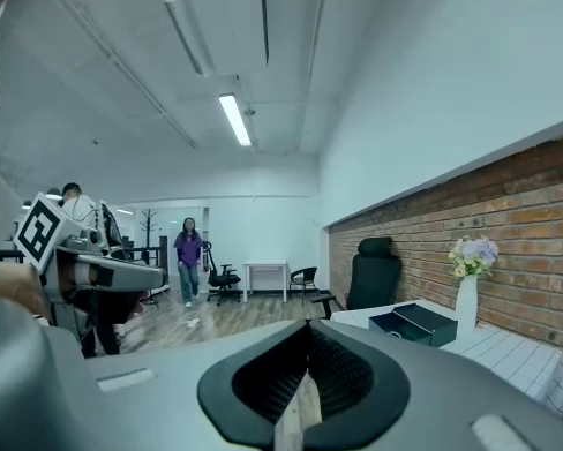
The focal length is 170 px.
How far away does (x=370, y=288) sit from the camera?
122.8cm

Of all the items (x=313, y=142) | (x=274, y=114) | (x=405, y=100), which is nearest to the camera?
(x=405, y=100)

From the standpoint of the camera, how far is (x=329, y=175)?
2794 mm

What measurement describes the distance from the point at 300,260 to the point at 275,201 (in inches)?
53.84

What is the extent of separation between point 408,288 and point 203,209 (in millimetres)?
3983

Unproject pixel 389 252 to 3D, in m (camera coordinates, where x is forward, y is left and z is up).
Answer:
(1.147, -0.810, -0.197)

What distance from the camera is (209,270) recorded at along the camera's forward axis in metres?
3.517

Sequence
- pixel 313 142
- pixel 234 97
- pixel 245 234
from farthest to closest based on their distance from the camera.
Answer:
pixel 245 234
pixel 313 142
pixel 234 97

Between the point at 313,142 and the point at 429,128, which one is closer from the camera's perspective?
the point at 429,128

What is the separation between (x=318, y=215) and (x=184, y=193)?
3.140 metres

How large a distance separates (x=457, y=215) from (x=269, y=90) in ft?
8.842

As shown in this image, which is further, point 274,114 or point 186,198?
point 186,198

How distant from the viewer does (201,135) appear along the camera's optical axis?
3506 millimetres

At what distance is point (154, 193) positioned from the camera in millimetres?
3924

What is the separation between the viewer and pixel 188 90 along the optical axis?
2228 mm

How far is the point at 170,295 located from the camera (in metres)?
3.307

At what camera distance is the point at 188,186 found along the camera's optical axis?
3887 mm

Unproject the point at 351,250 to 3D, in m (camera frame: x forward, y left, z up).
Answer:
(2.182, -0.929, -0.338)

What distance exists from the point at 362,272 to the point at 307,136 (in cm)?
277.7

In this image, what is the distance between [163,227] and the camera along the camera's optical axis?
12.714 ft

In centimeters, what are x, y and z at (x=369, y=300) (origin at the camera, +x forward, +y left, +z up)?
(119.8, -69.3, -60.1)

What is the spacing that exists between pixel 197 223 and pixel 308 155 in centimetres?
292.8

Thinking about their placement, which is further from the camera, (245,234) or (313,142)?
(245,234)
